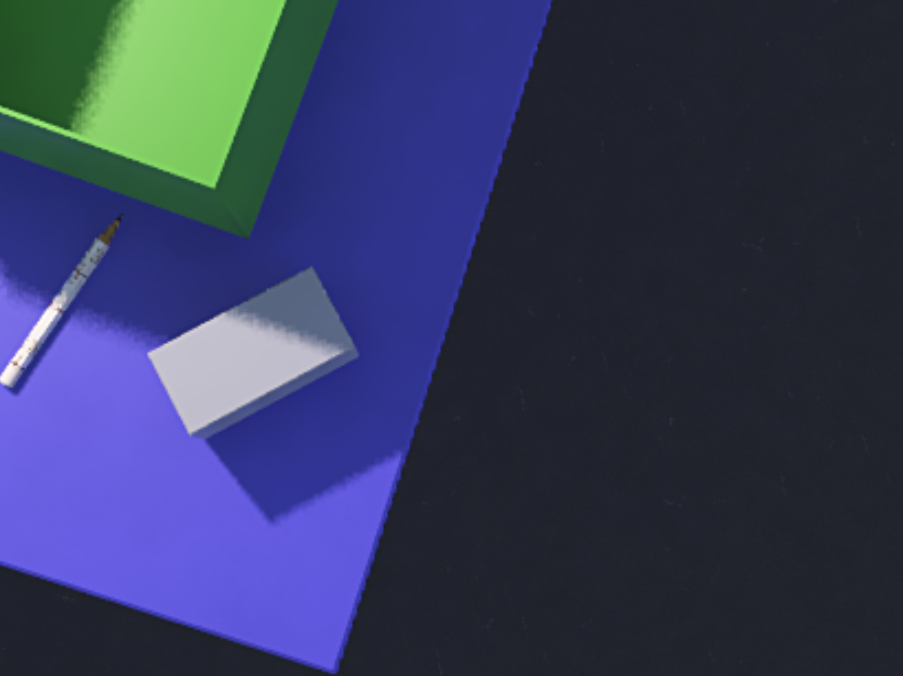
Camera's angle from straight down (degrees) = 5
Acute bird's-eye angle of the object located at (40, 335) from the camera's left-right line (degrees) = 57
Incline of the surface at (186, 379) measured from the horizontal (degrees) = 0
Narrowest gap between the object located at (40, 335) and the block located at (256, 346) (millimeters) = 55
